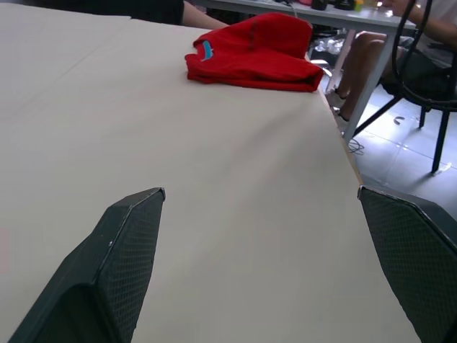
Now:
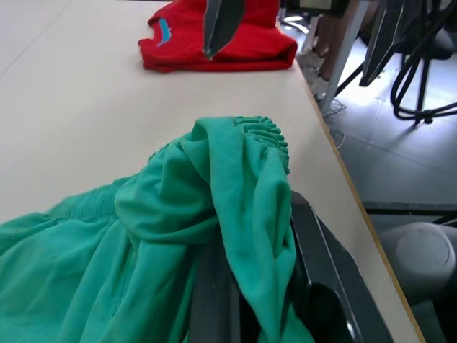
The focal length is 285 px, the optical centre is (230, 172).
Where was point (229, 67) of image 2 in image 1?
[261, 85]
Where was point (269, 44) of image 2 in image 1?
[298, 69]
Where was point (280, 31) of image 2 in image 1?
[308, 61]
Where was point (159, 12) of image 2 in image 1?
[204, 36]
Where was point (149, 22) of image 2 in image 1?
[194, 43]
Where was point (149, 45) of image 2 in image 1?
[194, 59]
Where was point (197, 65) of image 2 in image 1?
[234, 81]
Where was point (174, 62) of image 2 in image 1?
[214, 75]
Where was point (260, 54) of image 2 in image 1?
[290, 77]
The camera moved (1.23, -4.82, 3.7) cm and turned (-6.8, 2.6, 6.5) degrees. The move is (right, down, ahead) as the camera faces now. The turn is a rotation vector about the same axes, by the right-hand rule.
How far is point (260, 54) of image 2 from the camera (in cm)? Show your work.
Match in image 1: (290, 77)
Lens distortion: small
With the camera's turn undone = (290, 77) rotated by (6.8, -2.6, -6.5) degrees = (266, 33)
Parallax in y = 33 - 54 = -21 px
Pixels from centre = 33 - 172 = -139 px
Depth = (focal length * move down - pixels from centre * move ahead) / parallax = (285 * (-4.82) - (-139) * 3.7) / (-21) = (-1373.7 - (-514.3)) / (-21) = -859.4 / (-21) = 40.9 cm
